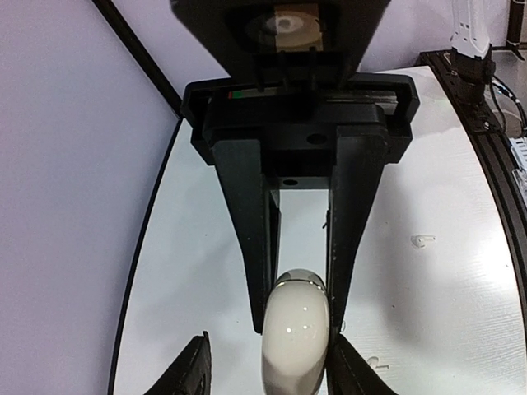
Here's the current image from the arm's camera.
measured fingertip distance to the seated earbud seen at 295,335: 0.7 in.
